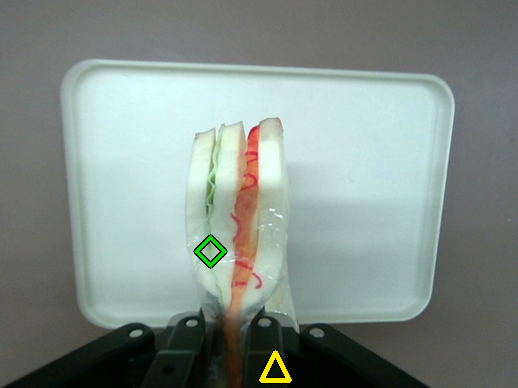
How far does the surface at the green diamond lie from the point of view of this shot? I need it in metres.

0.131 m

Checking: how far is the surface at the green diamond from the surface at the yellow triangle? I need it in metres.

0.056 m

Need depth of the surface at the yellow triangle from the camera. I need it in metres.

0.087 m

